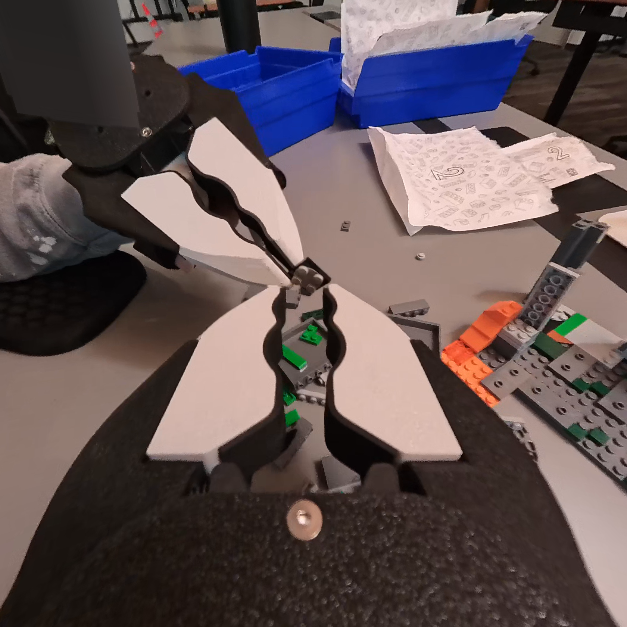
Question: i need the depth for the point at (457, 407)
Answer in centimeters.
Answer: Close to 7.5 cm.

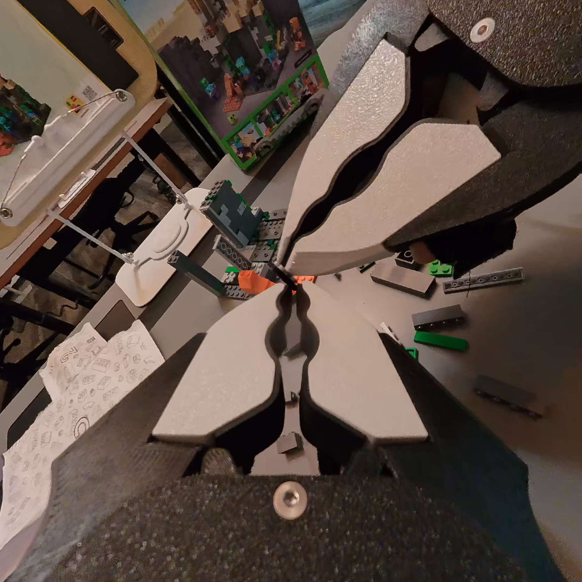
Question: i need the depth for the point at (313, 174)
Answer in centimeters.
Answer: Close to 12.2 cm.

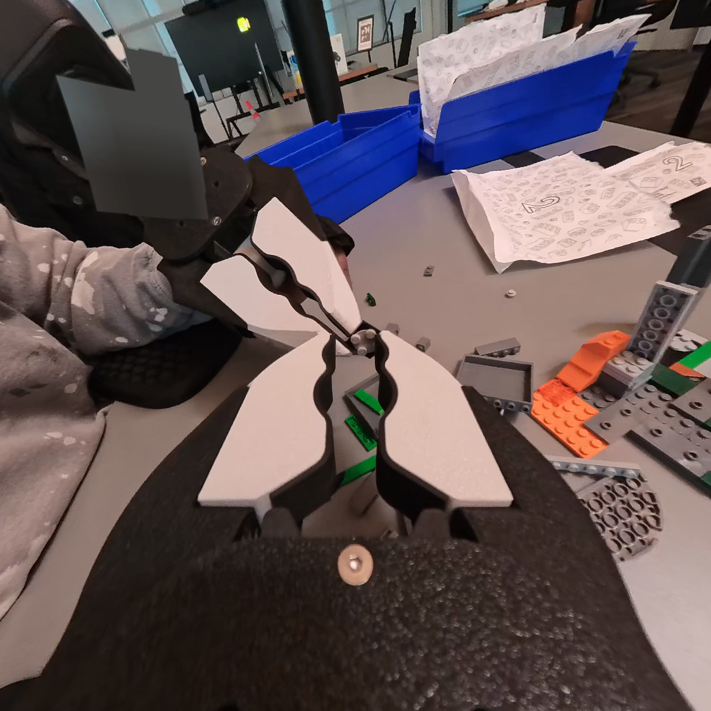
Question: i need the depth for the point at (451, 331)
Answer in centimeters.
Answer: Close to 26.8 cm.

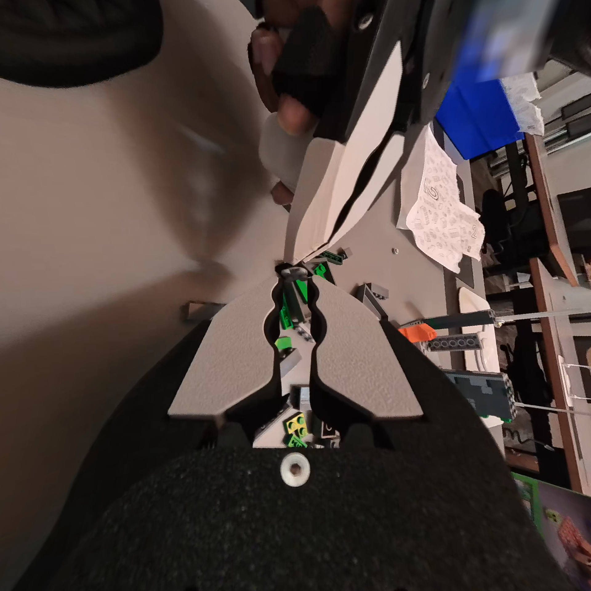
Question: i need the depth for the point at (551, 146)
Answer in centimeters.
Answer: Close to 370.7 cm.

